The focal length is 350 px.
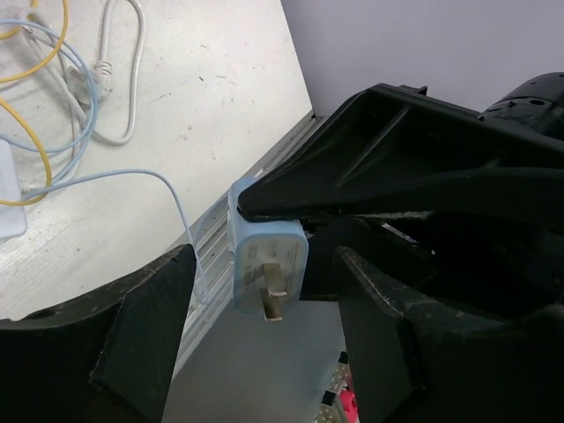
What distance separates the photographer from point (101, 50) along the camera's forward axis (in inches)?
13.87

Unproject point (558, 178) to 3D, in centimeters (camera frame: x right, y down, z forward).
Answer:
(8.5, -1.1, 10.3)

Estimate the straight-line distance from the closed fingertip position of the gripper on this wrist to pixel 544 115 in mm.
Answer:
150

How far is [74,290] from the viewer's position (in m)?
0.34

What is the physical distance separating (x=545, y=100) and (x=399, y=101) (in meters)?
0.09

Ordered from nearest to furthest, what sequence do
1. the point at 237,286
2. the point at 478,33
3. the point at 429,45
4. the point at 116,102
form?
the point at 237,286
the point at 116,102
the point at 478,33
the point at 429,45

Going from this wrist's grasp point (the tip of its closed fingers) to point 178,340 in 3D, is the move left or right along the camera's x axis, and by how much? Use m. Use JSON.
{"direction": "left", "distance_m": 0.031}

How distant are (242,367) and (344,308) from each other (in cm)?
48.0

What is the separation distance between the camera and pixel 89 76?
33.4 centimetres

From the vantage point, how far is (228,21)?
509 millimetres

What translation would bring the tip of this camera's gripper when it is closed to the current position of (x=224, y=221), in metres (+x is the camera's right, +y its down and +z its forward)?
(-0.070, -0.007, 0.365)

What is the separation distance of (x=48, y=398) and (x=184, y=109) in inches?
16.79

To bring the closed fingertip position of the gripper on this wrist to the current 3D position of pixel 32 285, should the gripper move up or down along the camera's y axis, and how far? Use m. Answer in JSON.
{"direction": "down", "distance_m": 0.047}

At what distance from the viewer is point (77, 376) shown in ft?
0.21

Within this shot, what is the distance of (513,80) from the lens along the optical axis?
0.58 m

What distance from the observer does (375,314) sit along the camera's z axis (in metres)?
0.09

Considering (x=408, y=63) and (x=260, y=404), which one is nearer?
(x=260, y=404)

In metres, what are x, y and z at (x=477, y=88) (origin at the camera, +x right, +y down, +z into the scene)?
(0.361, -0.226, 0.612)

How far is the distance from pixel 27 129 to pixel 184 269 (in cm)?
25.1

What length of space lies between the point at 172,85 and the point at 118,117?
9.0cm

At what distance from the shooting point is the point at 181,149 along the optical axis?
1.451 feet

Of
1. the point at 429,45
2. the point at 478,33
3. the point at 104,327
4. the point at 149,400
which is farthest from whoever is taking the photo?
the point at 429,45

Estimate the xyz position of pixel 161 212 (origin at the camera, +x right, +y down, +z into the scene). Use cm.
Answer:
(-13.8, -0.2, 41.9)

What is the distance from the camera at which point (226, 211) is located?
1.693ft

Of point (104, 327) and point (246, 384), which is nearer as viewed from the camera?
point (104, 327)

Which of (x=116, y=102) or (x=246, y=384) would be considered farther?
(x=246, y=384)

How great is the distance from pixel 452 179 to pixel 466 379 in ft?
0.26
